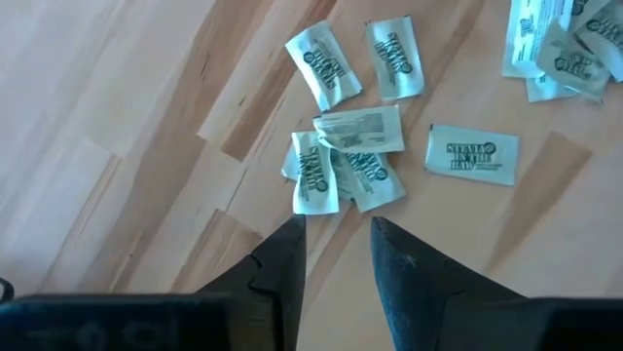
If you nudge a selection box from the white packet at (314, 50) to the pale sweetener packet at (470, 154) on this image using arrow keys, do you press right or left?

right

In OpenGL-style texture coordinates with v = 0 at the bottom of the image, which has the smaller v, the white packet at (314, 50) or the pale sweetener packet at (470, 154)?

the pale sweetener packet

